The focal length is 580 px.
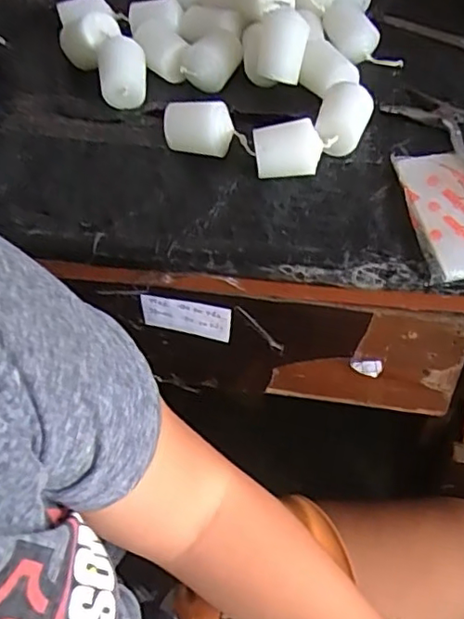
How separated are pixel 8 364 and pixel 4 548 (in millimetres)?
67

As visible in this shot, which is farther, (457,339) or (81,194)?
(81,194)

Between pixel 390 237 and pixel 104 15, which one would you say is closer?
pixel 390 237

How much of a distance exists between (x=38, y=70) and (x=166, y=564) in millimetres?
423

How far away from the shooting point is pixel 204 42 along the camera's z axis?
0.503 metres

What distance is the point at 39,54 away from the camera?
1.811ft

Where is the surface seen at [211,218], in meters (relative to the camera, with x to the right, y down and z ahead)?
(-0.012, -0.062, 0.412)

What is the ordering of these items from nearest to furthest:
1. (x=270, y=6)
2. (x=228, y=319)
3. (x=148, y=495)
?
(x=148, y=495) → (x=228, y=319) → (x=270, y=6)

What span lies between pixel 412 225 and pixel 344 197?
55mm

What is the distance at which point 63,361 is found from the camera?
0.832 ft

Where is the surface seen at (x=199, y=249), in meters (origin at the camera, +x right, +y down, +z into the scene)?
(-0.020, -0.039, 0.400)

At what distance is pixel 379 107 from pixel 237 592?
382 mm

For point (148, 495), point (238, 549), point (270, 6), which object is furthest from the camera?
point (270, 6)

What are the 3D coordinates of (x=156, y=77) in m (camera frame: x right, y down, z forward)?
(-0.061, -0.195, 0.520)

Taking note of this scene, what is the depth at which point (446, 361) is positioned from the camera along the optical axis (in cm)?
41.4

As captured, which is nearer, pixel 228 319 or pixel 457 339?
pixel 457 339

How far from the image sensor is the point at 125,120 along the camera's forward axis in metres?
0.493

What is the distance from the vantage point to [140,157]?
0.466 metres

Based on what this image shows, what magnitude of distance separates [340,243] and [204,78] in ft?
0.658

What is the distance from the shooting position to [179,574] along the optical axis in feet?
1.248

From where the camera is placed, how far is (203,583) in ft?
1.233

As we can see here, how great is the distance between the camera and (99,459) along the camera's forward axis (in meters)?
0.272

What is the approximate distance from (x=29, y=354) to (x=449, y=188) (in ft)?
0.985
